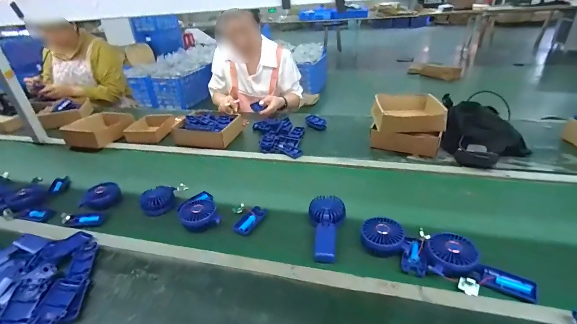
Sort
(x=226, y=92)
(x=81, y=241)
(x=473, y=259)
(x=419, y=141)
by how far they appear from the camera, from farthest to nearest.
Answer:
(x=226, y=92) → (x=419, y=141) → (x=81, y=241) → (x=473, y=259)

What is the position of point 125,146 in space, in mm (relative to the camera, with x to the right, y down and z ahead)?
(-622, -59, 1149)

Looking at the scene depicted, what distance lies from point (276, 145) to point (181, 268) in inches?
20.96

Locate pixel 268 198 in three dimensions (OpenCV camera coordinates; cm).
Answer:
(-6.2, 11.5, 94.0)

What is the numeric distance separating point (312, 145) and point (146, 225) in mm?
556

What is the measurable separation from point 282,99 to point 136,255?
2.848ft

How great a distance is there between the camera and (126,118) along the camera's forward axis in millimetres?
1184

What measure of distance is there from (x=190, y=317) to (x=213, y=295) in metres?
0.050

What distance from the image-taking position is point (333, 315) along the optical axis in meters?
0.484

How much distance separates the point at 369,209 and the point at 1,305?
85.7 centimetres

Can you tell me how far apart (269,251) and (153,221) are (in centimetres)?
33.3

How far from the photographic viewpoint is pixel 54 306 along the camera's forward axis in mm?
544

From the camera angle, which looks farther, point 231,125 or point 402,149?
point 231,125

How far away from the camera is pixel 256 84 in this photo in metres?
1.386

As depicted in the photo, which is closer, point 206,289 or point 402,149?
point 206,289

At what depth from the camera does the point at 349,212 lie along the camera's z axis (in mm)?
937

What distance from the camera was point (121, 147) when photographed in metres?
1.156

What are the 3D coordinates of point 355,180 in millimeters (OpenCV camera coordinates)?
(208, 58, 928)

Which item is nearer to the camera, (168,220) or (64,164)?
(168,220)

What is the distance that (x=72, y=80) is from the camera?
1658 mm

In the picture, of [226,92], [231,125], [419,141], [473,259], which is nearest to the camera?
[473,259]

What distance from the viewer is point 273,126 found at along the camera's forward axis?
116.1cm

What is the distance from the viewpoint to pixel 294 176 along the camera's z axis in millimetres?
948
